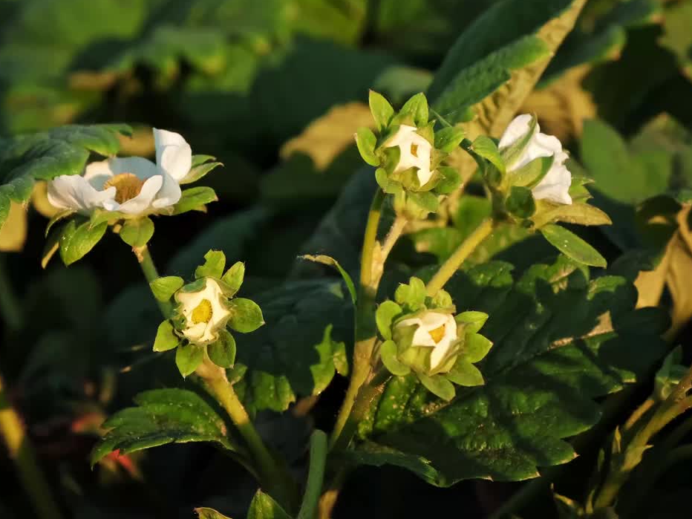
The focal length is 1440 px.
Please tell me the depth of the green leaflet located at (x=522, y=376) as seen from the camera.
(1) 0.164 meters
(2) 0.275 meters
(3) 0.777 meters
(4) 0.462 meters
2
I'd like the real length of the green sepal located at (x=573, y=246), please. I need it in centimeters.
1.3 centimeters
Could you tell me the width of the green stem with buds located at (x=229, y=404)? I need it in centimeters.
0.3 centimeters
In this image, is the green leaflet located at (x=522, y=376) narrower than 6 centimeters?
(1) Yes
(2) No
1
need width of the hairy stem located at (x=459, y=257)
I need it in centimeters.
0.3 centimeters
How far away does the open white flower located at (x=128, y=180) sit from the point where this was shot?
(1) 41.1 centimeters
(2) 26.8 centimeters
2
